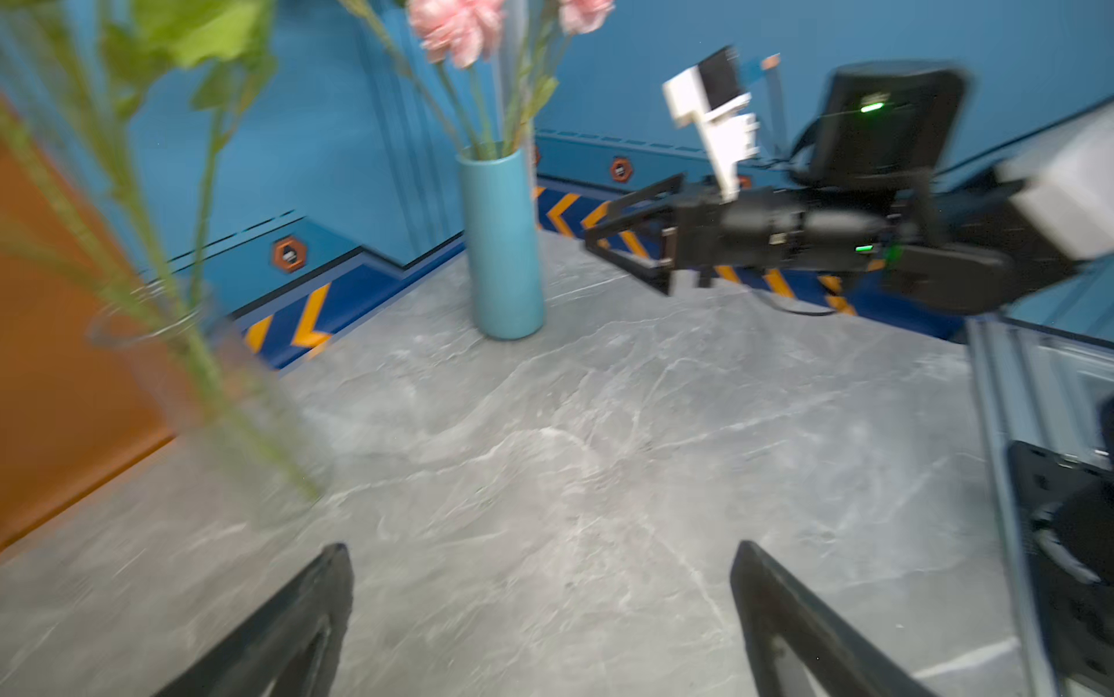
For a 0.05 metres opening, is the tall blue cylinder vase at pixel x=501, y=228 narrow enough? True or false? false
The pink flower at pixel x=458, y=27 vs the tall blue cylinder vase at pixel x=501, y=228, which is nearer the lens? Between the tall blue cylinder vase at pixel x=501, y=228 and the pink flower at pixel x=458, y=27, the nearer to the camera turns out to be the pink flower.
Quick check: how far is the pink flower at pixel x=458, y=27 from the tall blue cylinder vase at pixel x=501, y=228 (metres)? The distance of the pink flower at pixel x=458, y=27 from the tall blue cylinder vase at pixel x=501, y=228 is about 0.174 metres.
